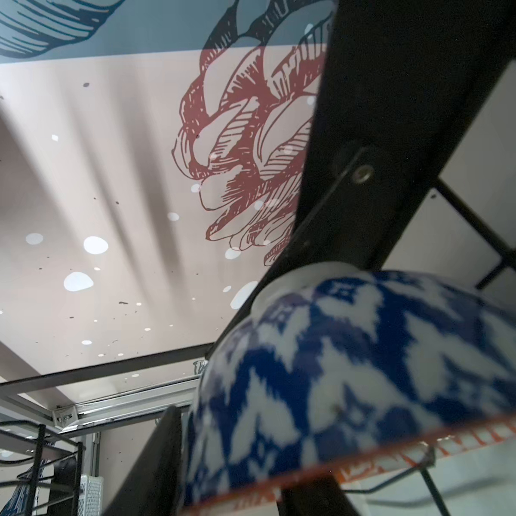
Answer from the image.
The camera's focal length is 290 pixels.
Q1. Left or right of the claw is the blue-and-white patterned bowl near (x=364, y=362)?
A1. right

